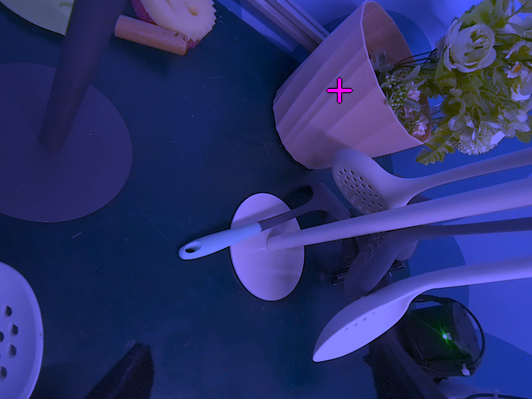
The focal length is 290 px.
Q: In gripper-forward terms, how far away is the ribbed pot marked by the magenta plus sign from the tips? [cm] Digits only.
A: 31.3
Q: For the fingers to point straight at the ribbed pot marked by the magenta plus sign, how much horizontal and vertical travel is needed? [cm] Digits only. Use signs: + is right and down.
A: [9.6, -2.0]
